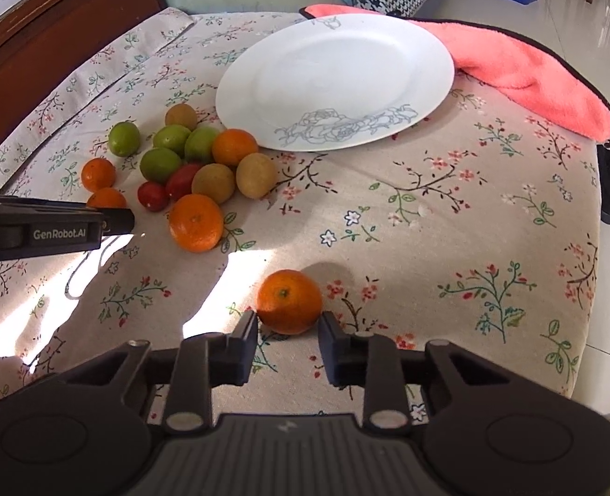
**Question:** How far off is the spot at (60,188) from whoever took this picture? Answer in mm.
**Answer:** 273 mm

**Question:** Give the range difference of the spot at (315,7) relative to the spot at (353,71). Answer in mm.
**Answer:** 60 mm

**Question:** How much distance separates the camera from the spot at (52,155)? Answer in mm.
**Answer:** 313 mm

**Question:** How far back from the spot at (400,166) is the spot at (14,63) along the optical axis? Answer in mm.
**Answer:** 51 mm

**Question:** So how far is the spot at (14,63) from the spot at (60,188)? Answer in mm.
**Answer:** 219 mm

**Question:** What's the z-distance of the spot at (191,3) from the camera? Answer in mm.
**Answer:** 450 mm

